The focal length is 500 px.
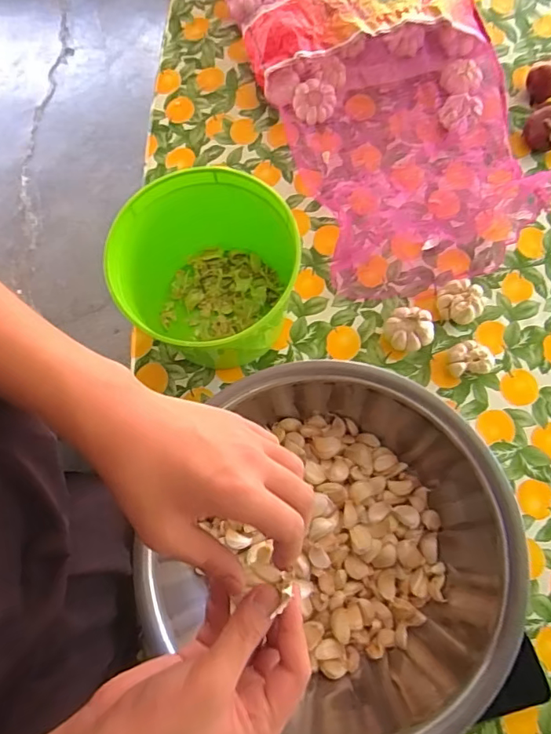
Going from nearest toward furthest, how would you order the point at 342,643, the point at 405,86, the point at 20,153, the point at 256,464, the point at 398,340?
the point at 256,464
the point at 342,643
the point at 398,340
the point at 405,86
the point at 20,153

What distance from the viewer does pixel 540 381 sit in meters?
0.648

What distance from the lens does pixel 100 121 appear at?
162.4 cm

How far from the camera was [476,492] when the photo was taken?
62.2cm

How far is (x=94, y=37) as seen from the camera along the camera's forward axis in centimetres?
172.5

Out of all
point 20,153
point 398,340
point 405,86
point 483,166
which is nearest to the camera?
point 398,340

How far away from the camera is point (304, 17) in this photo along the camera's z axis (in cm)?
74.0

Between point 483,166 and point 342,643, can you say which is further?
point 483,166

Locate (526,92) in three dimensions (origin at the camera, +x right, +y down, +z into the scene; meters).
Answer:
(0.383, -0.420, 0.764)

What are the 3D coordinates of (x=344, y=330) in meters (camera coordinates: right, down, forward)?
(0.095, -0.050, 0.681)

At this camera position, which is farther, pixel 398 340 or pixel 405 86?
pixel 405 86

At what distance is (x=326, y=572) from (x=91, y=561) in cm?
25.5

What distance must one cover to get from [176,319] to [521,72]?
2.163 ft

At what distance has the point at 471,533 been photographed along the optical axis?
612 mm

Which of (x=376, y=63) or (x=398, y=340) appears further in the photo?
(x=376, y=63)

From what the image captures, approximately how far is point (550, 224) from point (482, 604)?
0.514 m

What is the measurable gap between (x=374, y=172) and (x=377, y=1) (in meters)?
0.253

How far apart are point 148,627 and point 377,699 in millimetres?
306

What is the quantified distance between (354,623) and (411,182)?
1.925 feet

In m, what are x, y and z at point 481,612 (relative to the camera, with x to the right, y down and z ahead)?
(0.233, 0.278, 0.566)

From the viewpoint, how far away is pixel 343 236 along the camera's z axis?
0.714 metres

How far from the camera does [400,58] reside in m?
0.782

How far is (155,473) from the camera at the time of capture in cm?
29.3
